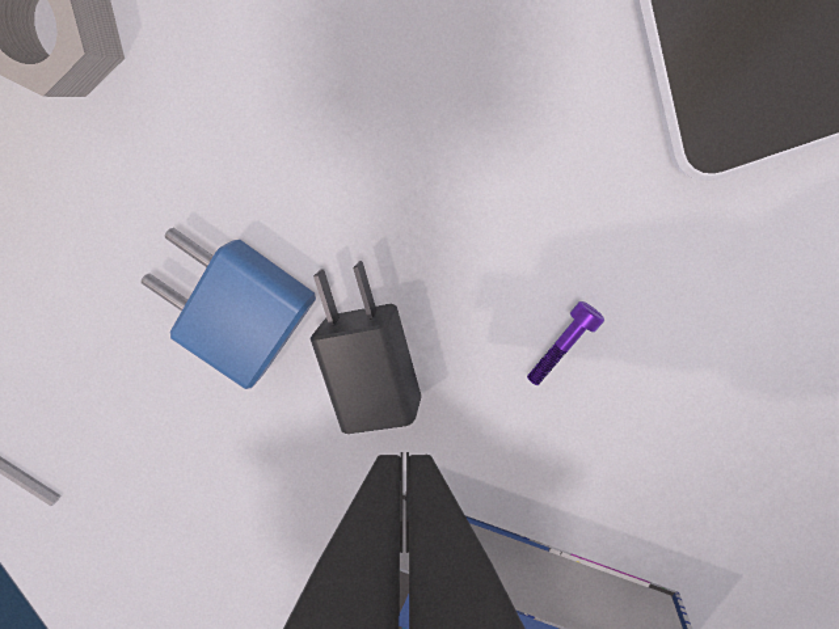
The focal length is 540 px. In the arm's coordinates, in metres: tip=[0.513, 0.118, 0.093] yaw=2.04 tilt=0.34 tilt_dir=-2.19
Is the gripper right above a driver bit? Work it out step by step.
Driver bit: pixel (28, 482)
Where the gripper would land: (428, 375)
Gap right in the picture ≈ -0.165 m
Gap up in the picture ≈ -0.063 m
Picture right, in the arm's axes = (cos(yaw), sin(yaw)) = (cos(2.04), sin(2.04)) = (-0.452, 0.892)
Picture up, in the arm's axes = (-sin(yaw), cos(yaw)) = (-0.892, -0.452)
Move = gap right * picture right + gap up * picture up = -0.165 * (-0.452, 0.892) + (-0.063) * (-0.892, -0.452) = (0.131, -0.119) m
Target = tip + move = (0.513, 0.118) + (0.131, -0.119) = (0.644, -0.001) m
Distance to move = sqrt(0.131^2 + (-0.119)^2) = 0.177 m
Lined up (within 0.02 m)? 0.177 >= 0.02, so no
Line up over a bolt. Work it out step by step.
Bolt: pixel (566, 340)
Where the gripper would land: (428, 375)
Gap right in the picture ≈ 0.043 m
Gap up in the picture ≈ 0.020 m
Picture right, in the arm's axes = (cos(yaw), sin(yaw)) = (cos(2.04), sin(2.04)) = (-0.452, 0.892)
Picture up, in the arm's axes = (-sin(yaw), cos(yaw)) = (-0.892, -0.452)
Move = gap right * picture right + gap up * picture up = 0.043 * (-0.452, 0.892) + 0.020 * (-0.892, -0.452) = (-0.037, 0.029) m
Target = tip + move = (0.513, 0.118) + (-0.037, 0.029) = (0.476, 0.147) m
Distance to move = sqrt((-0.037)^2 + 0.029^2) = 0.047 m
Lined up already (within 0.02 m)? 0.047 >= 0.02, so no
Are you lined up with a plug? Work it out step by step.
Plug: pixel (365, 362)
Where the gripper would land: (428, 375)
Gap right in the picture ≈ -0.017 m
Gap up in the picture ≈ 0.013 m
Picture right, in the arm's axes = (cos(yaw), sin(yaw)) = (cos(2.04), sin(2.04)) = (-0.452, 0.892)
Picture up, in the arm's axes = (-sin(yaw), cos(yaw)) = (-0.892, -0.452)
Move = gap right * picture right + gap up * picture up = -0.017 * (-0.452, 0.892) + 0.013 * (-0.892, -0.452) = (-0.004, -0.021) m
Target = tip + move = (0.513, 0.118) + (-0.004, -0.021) = (0.509, 0.097) m
Distance to move = sqrt((-0.004)^2 + (-0.021)^2) = 0.021 m
Lined up (within 0.02 m)? 0.021 >= 0.02, so no
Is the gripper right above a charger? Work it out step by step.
Charger: pixel (235, 308)
Where the gripper would land: (428, 375)
Gap right in the picture ≈ -0.060 m
Gap up in the picture ≈ 0.026 m
Picture right, in the arm's axes = (cos(yaw), sin(yaw)) = (cos(2.04), sin(2.04)) = (-0.452, 0.892)
Picture up, in the arm's axes = (-sin(yaw), cos(yaw)) = (-0.892, -0.452)
Move = gap right * picture right + gap up * picture up = -0.060 * (-0.452, 0.892) + 0.026 * (-0.892, -0.452) = (0.004, -0.065) m
Target = tip + move = (0.513, 0.118) + (0.004, -0.065) = (0.517, 0.053) m
Distance to move = sqrt(0.004^2 + (-0.065)^2) = 0.065 m
Lined up (within 0.02 m)? 0.065 >= 0.02, so no
